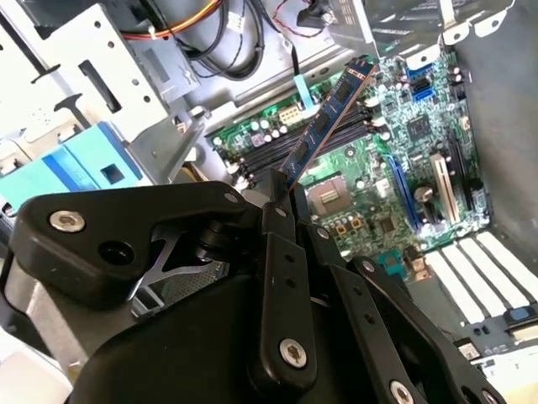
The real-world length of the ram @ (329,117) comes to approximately 62 mm.
